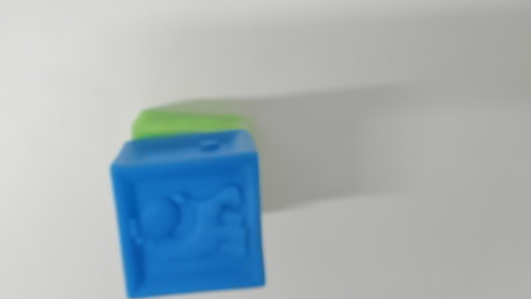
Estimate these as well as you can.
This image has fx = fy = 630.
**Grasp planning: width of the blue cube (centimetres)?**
Approx. 5.2 cm.

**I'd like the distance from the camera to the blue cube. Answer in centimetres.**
Approx. 23.3 cm.

